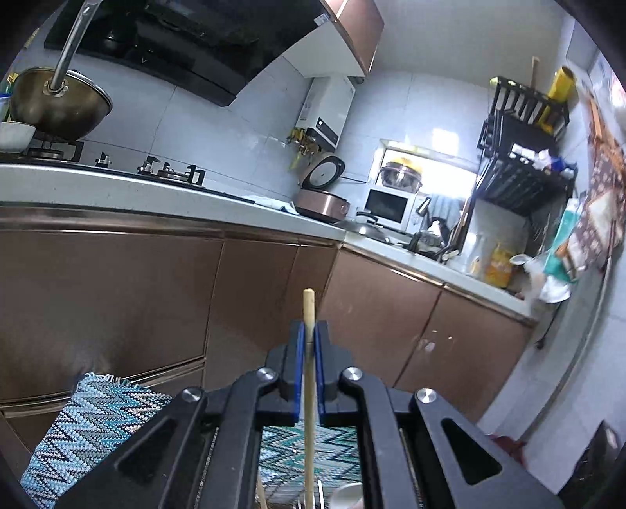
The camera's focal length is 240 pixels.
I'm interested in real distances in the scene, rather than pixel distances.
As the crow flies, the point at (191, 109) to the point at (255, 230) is 68.3 cm.
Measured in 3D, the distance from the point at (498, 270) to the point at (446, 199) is 50.0 cm.
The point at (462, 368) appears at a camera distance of 75.0 cm.
